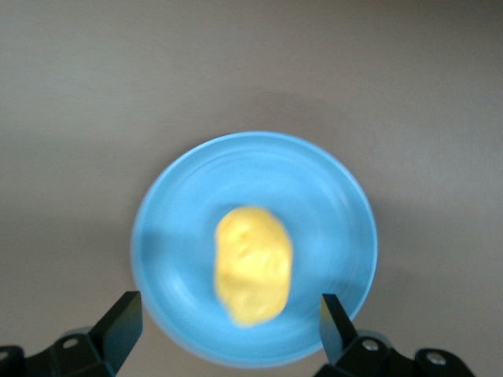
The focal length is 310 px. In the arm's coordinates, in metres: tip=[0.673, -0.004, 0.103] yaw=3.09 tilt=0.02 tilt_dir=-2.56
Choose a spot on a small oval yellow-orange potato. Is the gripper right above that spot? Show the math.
Small oval yellow-orange potato: at (254, 243)
Spot straight below the gripper: (236, 262)
Error right in the image ≈ 0.013 m
Error up in the image ≈ 0.013 m
Image right, in the arm's axes = (cos(yaw), sin(yaw)) = (cos(3.09), sin(3.09)) = (-0.999, 0.052)
Image up, in the arm's axes = (-sin(yaw), cos(yaw)) = (-0.052, -0.999)
Move = error right × image right + error up × image up = 0.013 × (-0.999, 0.052) + 0.013 × (-0.052, -0.999) = (-0.014, -0.012) m
New position = tip + move = (0.673, -0.004) + (-0.014, -0.012) = (0.659, -0.016) m
Distance to move = √((-0.014)² + (-0.012)²) = 0.018 m
Lined up (within 0.02 m)? 0.018 < 0.02, so yes
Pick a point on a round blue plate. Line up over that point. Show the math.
Round blue plate: at (280, 173)
Spot straight below the gripper: (236, 262)
Error right in the image ≈ 0.037 m
Error up in the image ≈ 0.063 m
Image right, in the arm's axes = (cos(yaw), sin(yaw)) = (cos(3.09), sin(3.09)) = (-0.999, 0.052)
Image up, in the arm's axes = (-sin(yaw), cos(yaw)) = (-0.052, -0.999)
Move = error right × image right + error up × image up = 0.037 × (-0.999, 0.052) + 0.063 × (-0.052, -0.999) = (-0.040, -0.061) m
New position = tip + move = (0.673, -0.004) + (-0.040, -0.061) = (0.633, -0.065) m
Distance to move = √((-0.040)² + (-0.061)²) = 0.073 m
Lined up before the move (within 0.02 m)? 0.073 ≥ 0.02, so no
